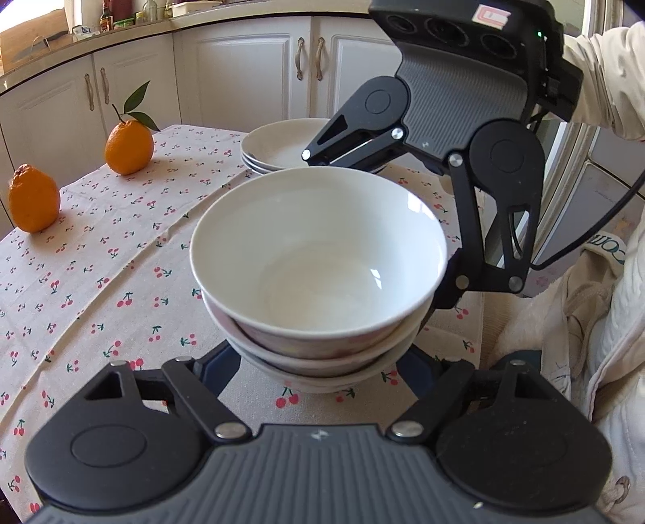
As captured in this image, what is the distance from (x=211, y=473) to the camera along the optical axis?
4.5cm

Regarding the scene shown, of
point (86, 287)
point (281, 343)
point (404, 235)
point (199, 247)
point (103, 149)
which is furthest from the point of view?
point (103, 149)

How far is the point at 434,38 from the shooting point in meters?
0.110

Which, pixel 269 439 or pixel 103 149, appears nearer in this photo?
pixel 269 439

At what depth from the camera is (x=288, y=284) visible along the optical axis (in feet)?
0.515

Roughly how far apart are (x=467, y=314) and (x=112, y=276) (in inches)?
12.13

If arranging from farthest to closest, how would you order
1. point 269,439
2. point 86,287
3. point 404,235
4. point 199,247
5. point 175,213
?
point 175,213 > point 86,287 > point 404,235 > point 199,247 > point 269,439

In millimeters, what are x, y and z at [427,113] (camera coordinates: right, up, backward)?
(61, 88, -145)

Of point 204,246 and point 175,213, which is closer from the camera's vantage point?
point 204,246

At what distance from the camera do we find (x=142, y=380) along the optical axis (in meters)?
0.082

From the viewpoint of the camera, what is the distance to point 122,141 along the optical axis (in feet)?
1.074

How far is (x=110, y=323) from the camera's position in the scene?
0.194 meters

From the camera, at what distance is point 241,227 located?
0.492ft

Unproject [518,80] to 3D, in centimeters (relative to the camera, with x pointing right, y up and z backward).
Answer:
(9.6, 9.2, -9.8)

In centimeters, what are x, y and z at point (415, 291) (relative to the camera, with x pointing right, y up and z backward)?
(4.2, -0.9, -12.8)

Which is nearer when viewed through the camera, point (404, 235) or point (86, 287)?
point (404, 235)

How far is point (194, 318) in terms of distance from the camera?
0.207 m

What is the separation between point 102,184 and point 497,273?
488 mm

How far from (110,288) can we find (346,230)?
0.683ft

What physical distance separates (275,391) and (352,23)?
895mm

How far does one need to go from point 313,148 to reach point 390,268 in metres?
0.100

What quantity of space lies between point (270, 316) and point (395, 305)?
0.198 feet

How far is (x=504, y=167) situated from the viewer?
12.1 centimetres
